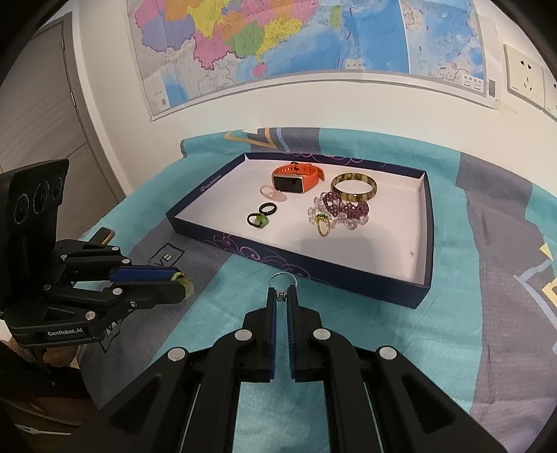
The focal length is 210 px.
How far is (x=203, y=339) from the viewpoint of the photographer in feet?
0.51

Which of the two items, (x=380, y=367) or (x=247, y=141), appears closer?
(x=380, y=367)

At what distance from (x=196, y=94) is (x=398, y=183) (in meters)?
0.52

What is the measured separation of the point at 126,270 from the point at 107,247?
0.05 meters

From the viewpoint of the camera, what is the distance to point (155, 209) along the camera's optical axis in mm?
339

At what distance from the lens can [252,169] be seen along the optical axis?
1.156ft

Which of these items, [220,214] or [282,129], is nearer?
[220,214]

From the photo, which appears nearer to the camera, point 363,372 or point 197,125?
point 363,372

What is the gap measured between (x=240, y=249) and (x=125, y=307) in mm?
121

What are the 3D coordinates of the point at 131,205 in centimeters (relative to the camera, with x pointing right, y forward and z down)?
(-32.5, 38.1, -7.7)

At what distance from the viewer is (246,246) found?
7.67 inches

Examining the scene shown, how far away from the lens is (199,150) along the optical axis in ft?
1.72

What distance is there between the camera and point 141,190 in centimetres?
42.7

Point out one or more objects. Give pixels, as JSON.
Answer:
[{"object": "thin silver ring", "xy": [283, 279]}]

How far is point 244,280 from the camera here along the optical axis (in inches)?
7.68

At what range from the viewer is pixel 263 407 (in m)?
0.11

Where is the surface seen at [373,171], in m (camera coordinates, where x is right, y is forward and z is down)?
(0.129, 0.262, -0.095)

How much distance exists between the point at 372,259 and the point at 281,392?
0.448 ft
